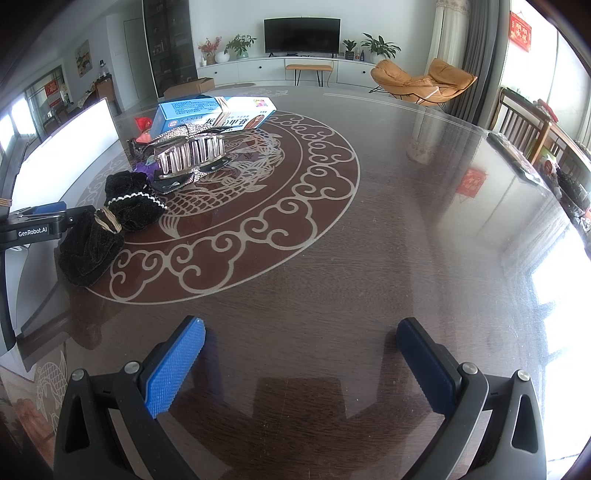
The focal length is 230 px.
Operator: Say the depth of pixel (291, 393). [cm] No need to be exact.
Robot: 9 cm
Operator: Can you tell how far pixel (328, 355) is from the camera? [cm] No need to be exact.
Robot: 10 cm
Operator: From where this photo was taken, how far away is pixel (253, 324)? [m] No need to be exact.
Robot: 0.11 m
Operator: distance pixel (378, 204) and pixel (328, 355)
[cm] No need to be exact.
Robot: 12 cm
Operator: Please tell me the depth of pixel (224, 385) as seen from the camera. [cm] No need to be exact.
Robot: 9 cm
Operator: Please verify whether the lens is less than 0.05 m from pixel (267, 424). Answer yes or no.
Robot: no
